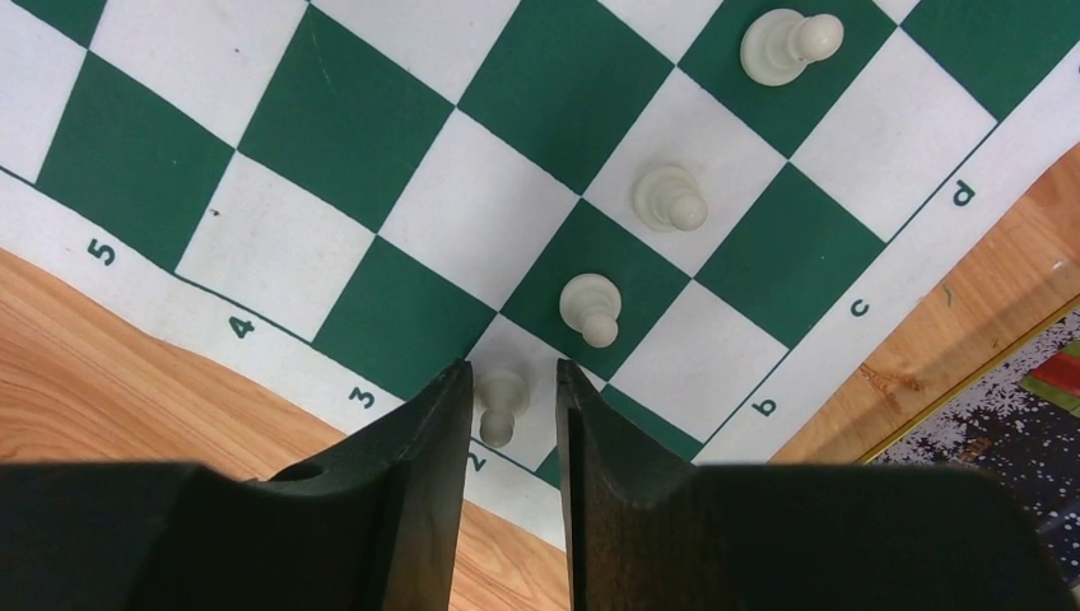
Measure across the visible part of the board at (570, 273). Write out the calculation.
Real size ≈ 23.4 cm
Endpoints: (51, 273), (944, 273)
Size in the image = 944 − 51 = 893 px
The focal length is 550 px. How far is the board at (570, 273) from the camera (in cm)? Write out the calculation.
Distance from the camera = focal length × real size / size in the image = 550 × 23.4 / 893 = 14.4 cm
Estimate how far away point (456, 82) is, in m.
0.126
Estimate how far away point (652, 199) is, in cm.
13.2
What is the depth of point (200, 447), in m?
0.158
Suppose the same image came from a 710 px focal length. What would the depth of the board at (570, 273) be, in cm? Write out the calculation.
Distance from the camera = focal length × real size / size in the image = 710 × 23.4 / 893 = 18.6 cm
